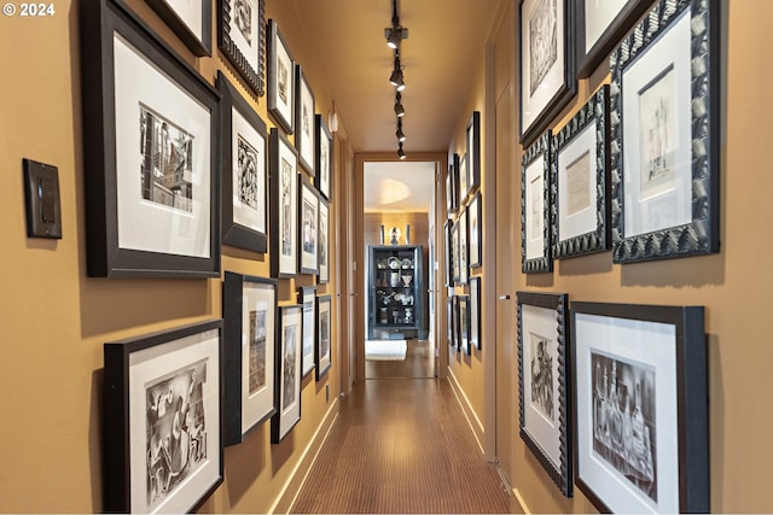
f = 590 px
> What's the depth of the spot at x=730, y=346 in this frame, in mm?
947 mm
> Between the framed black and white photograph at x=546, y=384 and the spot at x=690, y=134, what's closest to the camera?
the spot at x=690, y=134
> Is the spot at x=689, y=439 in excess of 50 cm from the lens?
yep
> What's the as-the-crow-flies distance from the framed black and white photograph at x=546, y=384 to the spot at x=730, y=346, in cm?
78.6 cm
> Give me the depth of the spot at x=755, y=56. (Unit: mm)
895 mm
